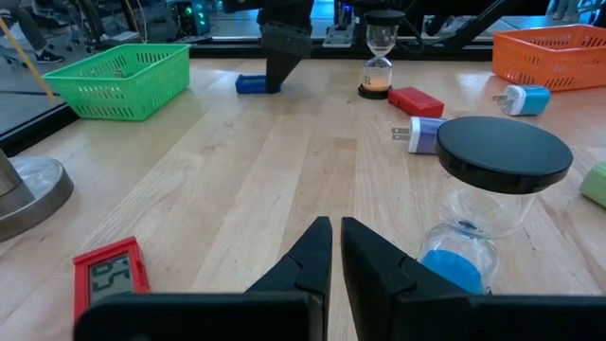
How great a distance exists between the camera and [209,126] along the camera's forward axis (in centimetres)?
35.3

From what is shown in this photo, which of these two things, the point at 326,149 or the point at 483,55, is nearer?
the point at 326,149

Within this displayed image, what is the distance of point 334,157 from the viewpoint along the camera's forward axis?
29.0cm

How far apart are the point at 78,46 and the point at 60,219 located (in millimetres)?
4332

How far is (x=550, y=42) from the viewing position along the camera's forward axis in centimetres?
45.3

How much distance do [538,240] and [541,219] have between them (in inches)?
0.91

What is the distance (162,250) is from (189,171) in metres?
0.091

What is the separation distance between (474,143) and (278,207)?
15.3 centimetres

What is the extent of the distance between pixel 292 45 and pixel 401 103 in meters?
0.143

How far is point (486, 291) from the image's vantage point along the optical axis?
0.155 metres

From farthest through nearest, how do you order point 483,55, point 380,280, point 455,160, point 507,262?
1. point 483,55
2. point 507,262
3. point 455,160
4. point 380,280

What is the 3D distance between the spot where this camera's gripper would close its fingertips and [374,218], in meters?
0.122

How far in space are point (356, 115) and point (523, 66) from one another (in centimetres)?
23.6

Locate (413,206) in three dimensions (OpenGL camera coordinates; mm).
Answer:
(82, -25, -232)

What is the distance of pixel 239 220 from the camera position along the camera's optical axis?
0.228 meters

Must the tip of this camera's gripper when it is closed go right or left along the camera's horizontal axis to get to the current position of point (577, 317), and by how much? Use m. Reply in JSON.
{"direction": "right", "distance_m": 0.022}

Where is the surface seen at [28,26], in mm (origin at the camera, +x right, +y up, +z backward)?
(-2949, 1568, -3246)

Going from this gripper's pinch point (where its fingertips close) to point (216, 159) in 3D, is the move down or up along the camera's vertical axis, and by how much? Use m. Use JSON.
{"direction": "up", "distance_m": 0.033}

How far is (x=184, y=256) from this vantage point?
0.664 ft

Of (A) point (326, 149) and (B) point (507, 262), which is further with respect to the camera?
(A) point (326, 149)

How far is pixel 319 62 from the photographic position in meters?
0.532

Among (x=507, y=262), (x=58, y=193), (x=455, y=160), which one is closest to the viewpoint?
(x=455, y=160)

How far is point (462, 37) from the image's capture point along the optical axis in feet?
1.636

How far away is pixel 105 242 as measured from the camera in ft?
0.704

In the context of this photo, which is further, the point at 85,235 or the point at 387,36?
the point at 387,36

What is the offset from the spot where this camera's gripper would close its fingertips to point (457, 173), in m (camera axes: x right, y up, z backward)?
(0.046, 0.019, -0.003)

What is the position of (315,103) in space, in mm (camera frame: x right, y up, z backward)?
(13, 90, -391)
